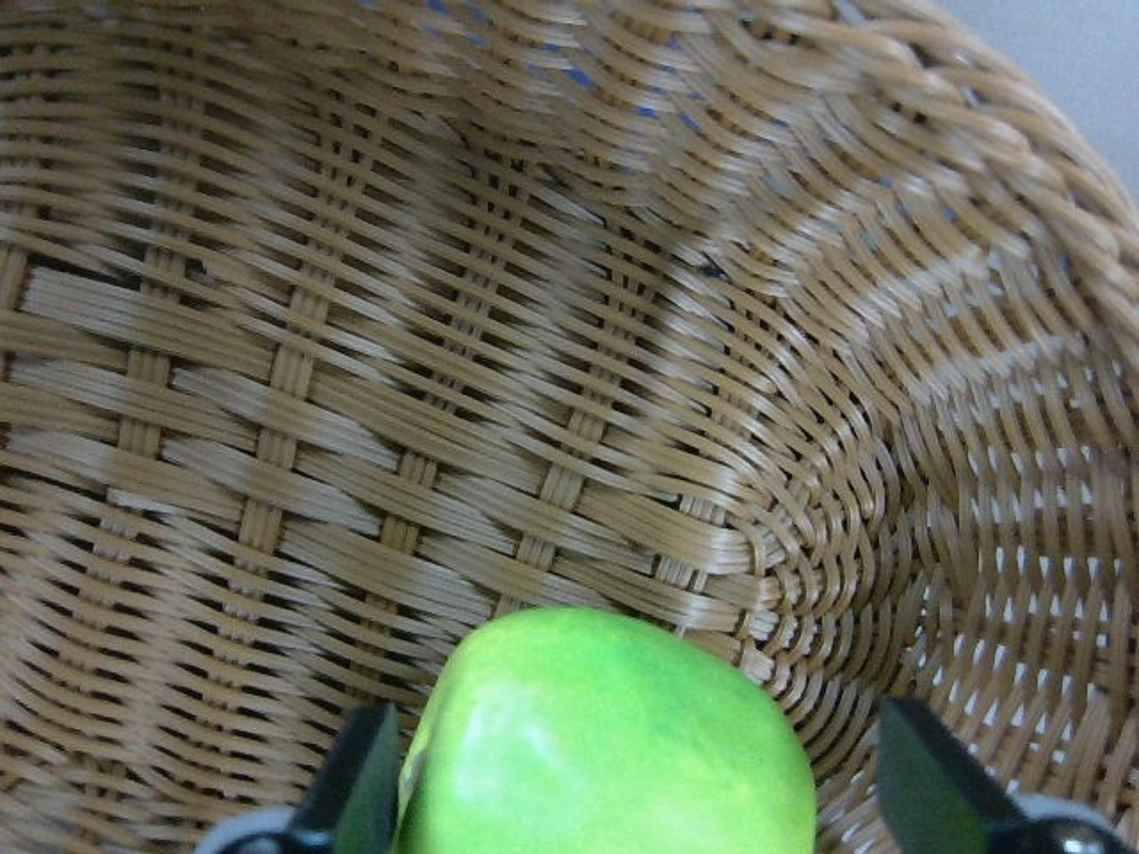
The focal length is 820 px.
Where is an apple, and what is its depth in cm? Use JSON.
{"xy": [579, 730], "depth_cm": 14.3}
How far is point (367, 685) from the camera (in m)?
0.194
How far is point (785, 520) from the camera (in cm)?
20.0
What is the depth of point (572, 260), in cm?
19.1
